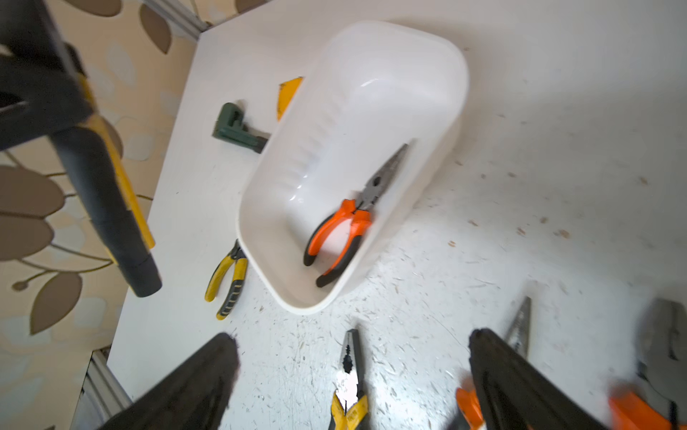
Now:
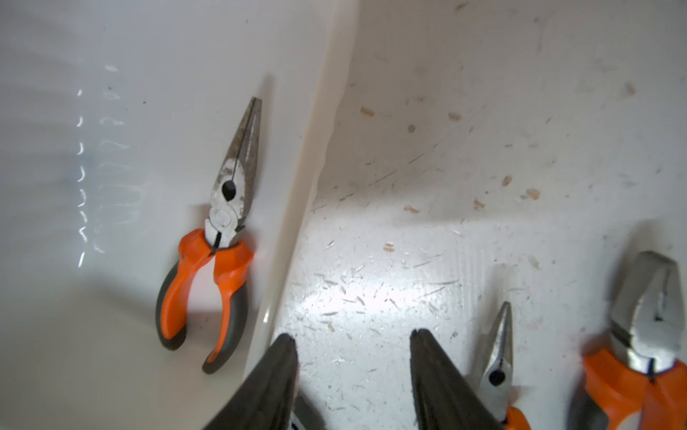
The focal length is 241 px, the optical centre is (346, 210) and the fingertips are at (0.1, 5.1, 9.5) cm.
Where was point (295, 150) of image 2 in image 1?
[415, 173]
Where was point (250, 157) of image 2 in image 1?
[393, 168]
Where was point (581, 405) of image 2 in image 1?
out of view
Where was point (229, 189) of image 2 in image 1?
[376, 181]
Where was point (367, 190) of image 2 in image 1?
[447, 205]
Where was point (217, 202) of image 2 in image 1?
[368, 186]
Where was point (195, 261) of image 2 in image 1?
[346, 211]
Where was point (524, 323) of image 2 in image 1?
[551, 342]
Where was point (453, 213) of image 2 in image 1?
[502, 232]
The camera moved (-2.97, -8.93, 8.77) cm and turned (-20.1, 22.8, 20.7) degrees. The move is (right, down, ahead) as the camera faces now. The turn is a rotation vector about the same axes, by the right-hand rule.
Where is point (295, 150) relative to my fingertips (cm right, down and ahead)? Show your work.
In image 1: (415, 173)
Lens distortion: small
With the camera's turn undone = (415, 173) rotated by (20.1, -22.8, -20.7) degrees = (285, 73)
Parallax in y = 73 - 150 = -77 px
Pixels from centre = 73 - 210 = -137 px
Depth = (focal length * move down - pixels from centre * move ahead) / parallax = (241 * (-8.93) - (-137) * 8.77) / (-77) = (-2152.13 - (-1201.49)) / (-77) = -950.64 / (-77) = 12.3 cm
Right of the camera ~ -2.6 cm
Down from the camera ~ -2.9 cm
Offset = (right, down, depth) - fingertips = (-2.6, -2.9, 12.3) - (0.1, 5.1, 9.5) = (-2.7, -8.0, 2.8) cm
Between the fingers? no
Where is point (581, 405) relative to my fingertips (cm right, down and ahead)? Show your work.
In image 1: out of view, so can't triangulate
Depth by eye ~ 14.1 cm
Right of the camera ~ 13.8 cm
Down from the camera ~ 10.6 cm
Offset = (right, down, depth) - fingertips = (13.8, 10.6, 14.1) - (0.1, 5.1, 9.5) = (13.7, 5.5, 4.6) cm
Between the fingers? no
